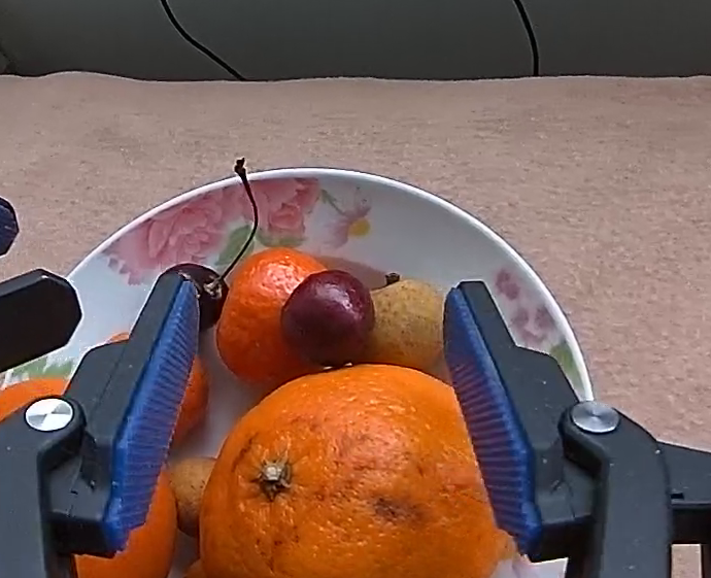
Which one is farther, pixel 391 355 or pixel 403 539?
pixel 391 355

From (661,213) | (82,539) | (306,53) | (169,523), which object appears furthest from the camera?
(306,53)

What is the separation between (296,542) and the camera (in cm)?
11.8

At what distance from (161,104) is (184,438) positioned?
0.164m

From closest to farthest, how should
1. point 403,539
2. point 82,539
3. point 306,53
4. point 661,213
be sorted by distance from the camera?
point 82,539
point 403,539
point 661,213
point 306,53

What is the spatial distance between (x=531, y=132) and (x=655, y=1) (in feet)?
0.607

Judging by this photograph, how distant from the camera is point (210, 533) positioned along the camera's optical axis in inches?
5.22

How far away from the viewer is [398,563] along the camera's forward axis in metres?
0.114

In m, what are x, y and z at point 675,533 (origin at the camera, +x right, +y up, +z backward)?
(0.041, -0.034, -0.072)

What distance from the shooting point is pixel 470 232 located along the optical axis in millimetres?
177

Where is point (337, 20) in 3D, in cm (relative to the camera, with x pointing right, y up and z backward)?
(-1.1, 17.6, -39.0)

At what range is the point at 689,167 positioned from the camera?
7.93 inches

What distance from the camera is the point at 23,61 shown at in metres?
0.547

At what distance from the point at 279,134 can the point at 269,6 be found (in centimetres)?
18.8

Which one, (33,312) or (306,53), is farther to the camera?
(306,53)

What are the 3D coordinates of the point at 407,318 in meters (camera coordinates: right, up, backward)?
(0.013, -0.008, -0.165)

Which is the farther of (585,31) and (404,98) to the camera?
(585,31)

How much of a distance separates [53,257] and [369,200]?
14.5 cm

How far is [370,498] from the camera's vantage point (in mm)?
119

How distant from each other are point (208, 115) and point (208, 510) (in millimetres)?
186

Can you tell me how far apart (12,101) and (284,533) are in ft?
0.977

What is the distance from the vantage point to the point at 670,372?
17.6 cm

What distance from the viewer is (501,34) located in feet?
1.215
